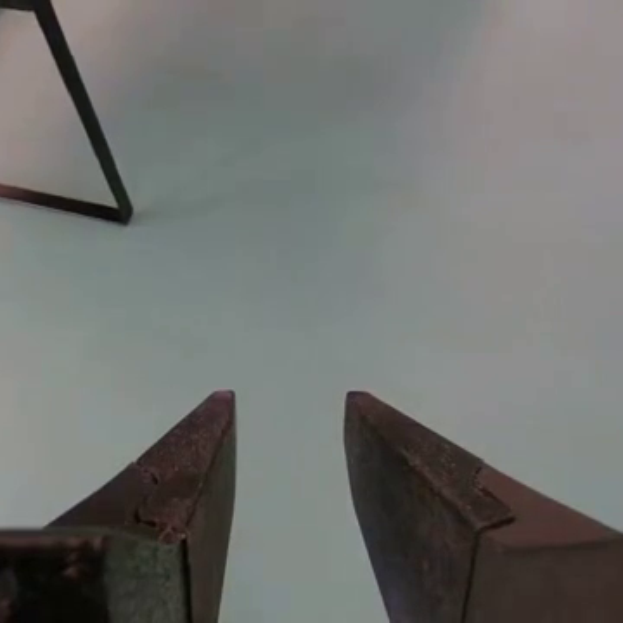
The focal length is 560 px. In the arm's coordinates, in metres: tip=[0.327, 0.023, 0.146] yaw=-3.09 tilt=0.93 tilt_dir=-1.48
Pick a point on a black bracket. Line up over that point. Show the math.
Black bracket: pixel (90, 122)
Spot straight below the gripper: (283, 556)
Offset right in the image: about -0.085 m
Offset up in the image: about 0.179 m
Image right, in the arm's axes = (cos(yaw), sin(yaw)) = (cos(-3.09), sin(-3.09)) = (-0.999, -0.052)
Image up, in the arm's axes = (-sin(yaw), cos(yaw)) = (0.052, -0.999)
Move = offset right * image right + offset up * image up = -0.085 * (-0.999, -0.052) + 0.179 * (0.052, -0.999) = (0.094, -0.174) m
New position = tip + move = (0.327, 0.023) + (0.094, -0.174) = (0.421, -0.151) m
Distance to move = sqrt(0.094^2 + (-0.174)^2) = 0.198 m
Lined up before the move (within 0.02 m)? 0.198 >= 0.02, so no
